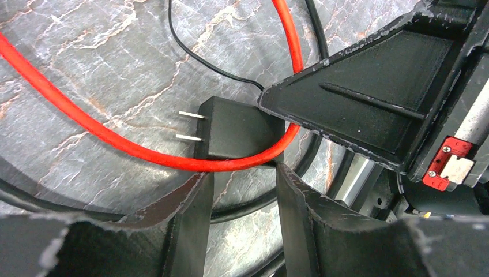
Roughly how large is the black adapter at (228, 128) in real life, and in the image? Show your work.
Real size ~ 5.0 cm
Edges: (197, 126), (283, 134)
Apparent size = sqrt((283 - 197)**2 + (134 - 126)**2) = 86 px
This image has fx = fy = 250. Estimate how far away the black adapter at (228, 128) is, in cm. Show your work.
Distance = focal length * real size / apparent size = 250 * 5.0 / 86 = 14.5 cm
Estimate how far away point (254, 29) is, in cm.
18.4
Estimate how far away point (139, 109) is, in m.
0.138
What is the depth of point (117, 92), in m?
0.134
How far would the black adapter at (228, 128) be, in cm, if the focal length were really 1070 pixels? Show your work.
Distance = focal length * real size / apparent size = 1070 * 5.0 / 86 = 62.2 cm
